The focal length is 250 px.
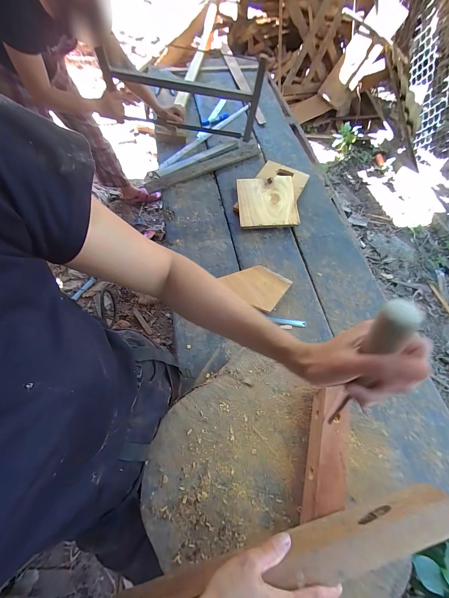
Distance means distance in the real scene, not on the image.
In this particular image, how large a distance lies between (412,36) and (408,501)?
8.742 feet

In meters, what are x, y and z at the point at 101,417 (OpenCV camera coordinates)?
(-0.116, 0.113, 0.237)

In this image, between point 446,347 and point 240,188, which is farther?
point 446,347

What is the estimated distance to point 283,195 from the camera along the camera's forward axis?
3.018 ft

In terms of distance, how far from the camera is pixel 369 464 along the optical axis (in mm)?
415

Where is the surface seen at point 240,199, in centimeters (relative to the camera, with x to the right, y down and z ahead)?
(5.8, -36.5, 91.3)

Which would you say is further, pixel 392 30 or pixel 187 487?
pixel 392 30

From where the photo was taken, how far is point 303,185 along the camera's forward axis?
3.124 feet

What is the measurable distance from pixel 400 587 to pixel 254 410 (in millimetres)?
301

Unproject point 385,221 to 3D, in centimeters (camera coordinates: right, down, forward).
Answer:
(108.5, -52.3, 167.8)

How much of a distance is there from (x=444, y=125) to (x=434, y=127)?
5.9 cm

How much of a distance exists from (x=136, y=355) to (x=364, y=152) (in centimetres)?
233.7

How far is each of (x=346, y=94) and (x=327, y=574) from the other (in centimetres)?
252.7

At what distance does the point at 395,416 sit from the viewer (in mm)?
632

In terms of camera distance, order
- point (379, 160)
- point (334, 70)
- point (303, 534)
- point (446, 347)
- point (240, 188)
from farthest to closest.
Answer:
point (379, 160) → point (334, 70) → point (446, 347) → point (240, 188) → point (303, 534)

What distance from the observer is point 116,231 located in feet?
0.800

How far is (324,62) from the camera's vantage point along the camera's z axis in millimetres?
1838

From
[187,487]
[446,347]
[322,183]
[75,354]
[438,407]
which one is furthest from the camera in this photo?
[446,347]

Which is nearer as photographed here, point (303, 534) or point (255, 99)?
point (303, 534)

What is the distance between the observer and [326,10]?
5.115 ft

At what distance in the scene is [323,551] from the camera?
0.290 meters

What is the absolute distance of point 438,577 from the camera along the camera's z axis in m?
0.679

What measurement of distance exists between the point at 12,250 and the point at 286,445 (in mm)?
451
